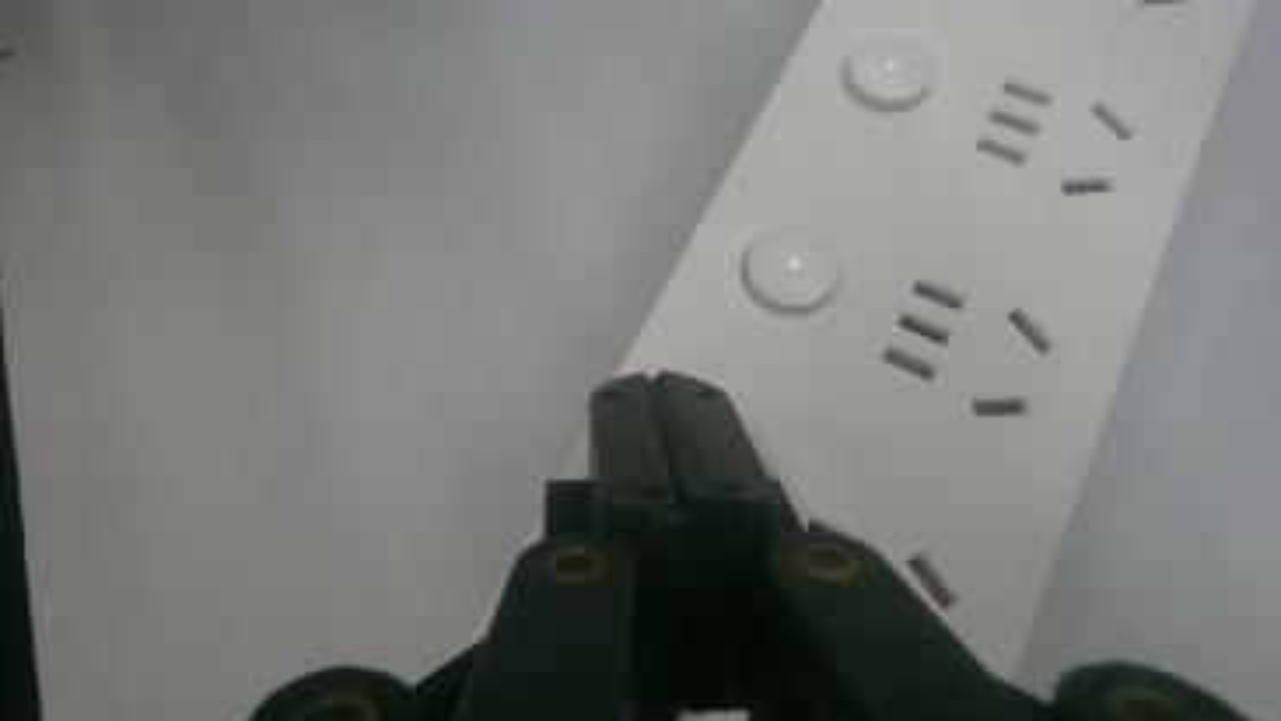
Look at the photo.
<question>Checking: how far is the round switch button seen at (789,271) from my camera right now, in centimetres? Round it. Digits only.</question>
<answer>12</answer>
